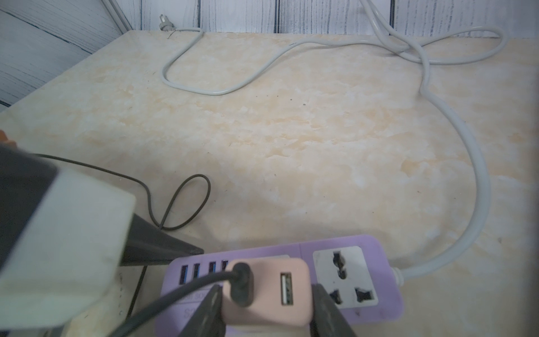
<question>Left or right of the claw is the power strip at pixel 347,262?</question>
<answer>right</answer>
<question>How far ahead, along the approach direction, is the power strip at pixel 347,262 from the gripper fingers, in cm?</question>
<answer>2.0</answer>
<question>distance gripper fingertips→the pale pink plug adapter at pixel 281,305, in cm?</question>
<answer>2.5</answer>
